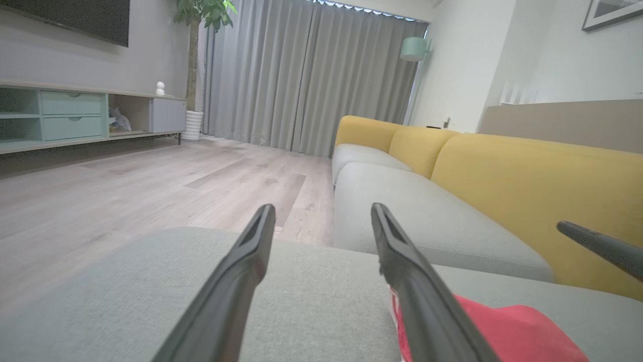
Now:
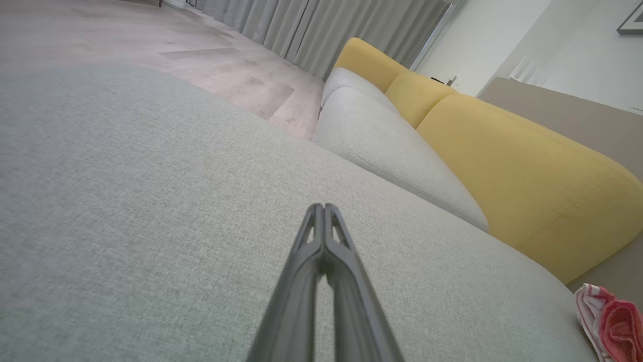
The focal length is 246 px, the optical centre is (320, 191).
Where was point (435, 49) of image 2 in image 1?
[420, 100]
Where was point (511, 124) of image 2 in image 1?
[523, 150]
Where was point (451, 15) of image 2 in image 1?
[423, 69]
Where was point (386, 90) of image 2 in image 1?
[388, 150]
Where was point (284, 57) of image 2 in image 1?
[290, 150]
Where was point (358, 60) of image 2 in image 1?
[355, 131]
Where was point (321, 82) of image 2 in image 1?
[328, 160]
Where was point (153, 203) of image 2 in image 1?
out of view
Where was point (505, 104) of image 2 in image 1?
[508, 128]
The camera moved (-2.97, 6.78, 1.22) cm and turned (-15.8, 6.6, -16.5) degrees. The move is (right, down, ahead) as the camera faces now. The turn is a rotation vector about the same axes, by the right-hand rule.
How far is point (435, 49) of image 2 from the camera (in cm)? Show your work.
Match in image 1: (420, 100)
Lens distortion: small
Without the rotation = (420, 100) rotated by (15.8, -6.6, 16.5) degrees = (433, 53)
Shift in y = 53 − 49 = 4 px, too small to triangulate
Estimated depth ≈ 275.2 cm
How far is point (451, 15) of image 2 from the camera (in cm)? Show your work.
Match in image 1: (423, 69)
Lens distortion: too large to triangulate
Estimated depth ≈ 275.6 cm
